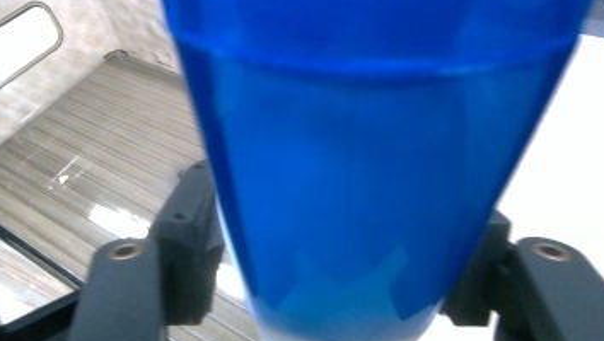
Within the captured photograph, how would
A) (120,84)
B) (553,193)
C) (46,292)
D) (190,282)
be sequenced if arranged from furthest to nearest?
(120,84), (553,193), (46,292), (190,282)

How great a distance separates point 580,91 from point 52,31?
35.6cm

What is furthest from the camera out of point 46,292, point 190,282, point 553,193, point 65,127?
point 65,127

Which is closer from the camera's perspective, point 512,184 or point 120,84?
point 512,184

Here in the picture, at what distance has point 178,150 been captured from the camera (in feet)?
0.74

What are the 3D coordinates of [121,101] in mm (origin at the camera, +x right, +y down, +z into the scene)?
(-126, -49, 251)

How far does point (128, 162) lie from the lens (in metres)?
0.22

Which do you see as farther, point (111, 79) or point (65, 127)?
point (111, 79)

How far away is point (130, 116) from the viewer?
244 mm

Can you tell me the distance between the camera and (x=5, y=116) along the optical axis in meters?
0.23

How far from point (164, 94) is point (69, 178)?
0.08 m

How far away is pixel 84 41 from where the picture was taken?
25.4cm

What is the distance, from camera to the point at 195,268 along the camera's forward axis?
0.07 metres

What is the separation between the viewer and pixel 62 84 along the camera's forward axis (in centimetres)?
25.1

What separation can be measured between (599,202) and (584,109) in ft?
0.23

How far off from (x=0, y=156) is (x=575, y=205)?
0.34m

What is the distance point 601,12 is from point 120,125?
5.646ft

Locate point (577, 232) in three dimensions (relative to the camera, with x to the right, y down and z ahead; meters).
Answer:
(0.141, 0.032, 0.199)

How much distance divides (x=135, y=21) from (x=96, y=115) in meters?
0.07

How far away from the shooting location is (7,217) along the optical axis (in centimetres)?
20.1

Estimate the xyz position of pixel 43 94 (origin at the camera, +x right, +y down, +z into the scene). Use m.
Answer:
(-0.178, -0.052, 0.242)

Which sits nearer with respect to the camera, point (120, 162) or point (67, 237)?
point (67, 237)

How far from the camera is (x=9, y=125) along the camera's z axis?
0.750 feet
